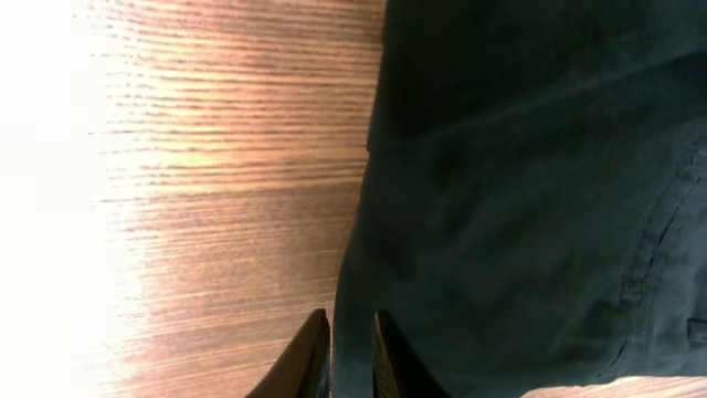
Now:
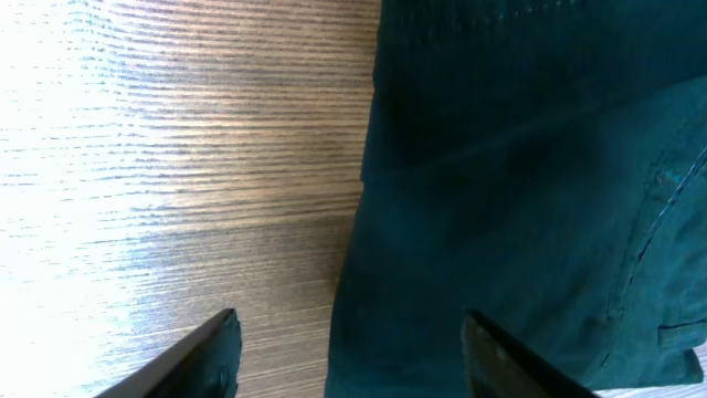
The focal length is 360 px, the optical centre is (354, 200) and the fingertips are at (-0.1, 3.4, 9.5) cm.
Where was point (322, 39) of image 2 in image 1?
out of view
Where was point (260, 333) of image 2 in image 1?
[270, 302]
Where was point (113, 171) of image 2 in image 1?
[121, 125]
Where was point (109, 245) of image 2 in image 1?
[118, 205]
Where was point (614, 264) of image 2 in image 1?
[631, 245]
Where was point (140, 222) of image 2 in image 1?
[149, 182]
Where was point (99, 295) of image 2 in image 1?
[108, 257]
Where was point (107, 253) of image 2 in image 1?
[115, 213]
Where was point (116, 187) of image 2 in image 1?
[125, 142]
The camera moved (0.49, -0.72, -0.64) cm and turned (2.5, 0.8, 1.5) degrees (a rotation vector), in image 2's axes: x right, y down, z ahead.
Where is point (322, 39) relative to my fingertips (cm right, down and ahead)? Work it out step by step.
In image 1: out of view, so can't triangulate
Depth ≈ 12.1 cm
Right of the camera = (x - centre x) * depth / focal length = (322 - 354) * 12.1 / 360 = -1.1 cm
Down from the camera = (y - centre y) * depth / focal length = (39 - 200) * 12.1 / 360 = -5.4 cm
From the fingertips = (right, down, depth) - fingertips = (-1.1, -5.4, 12.1) - (-0.1, 3.4, 9.5) = (-1.0, -8.8, 2.6) cm
Would the fingertips close on that exact spot? no
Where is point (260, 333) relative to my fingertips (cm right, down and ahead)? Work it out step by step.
In image 1: (270, 302)
Lens distortion: small
With the camera's turn undone = (270, 302) rotated by (-2.5, -0.8, -1.5) degrees = (266, 322)
Disparity in y = 322 - 333 = -11 px
Pixels from centre = 322 - 200 = 122 px
Depth = (focal length * move down - pixels from centre * move ahead) / disparity = (360 * (-0.72) - 122 * (-0.64)) / (-11) = (-259.2 - (-78.08)) / (-11) = -181.12 / (-11) = 16.5 cm
Right of the camera = (x - centre x) * depth / focal length = (260 - 354) * 16.5 / 360 = -4.3 cm
Down from the camera = (y - centre y) * depth / focal length = (333 - 200) * 16.5 / 360 = 6.1 cm
From the fingertips = (right, down, depth) - fingertips = (-4.3, 6.1, 16.5) - (-0.1, 3.4, 9.5) = (-4.2, 2.7, 7.0) cm
Would the fingertips close on that exact spot? no
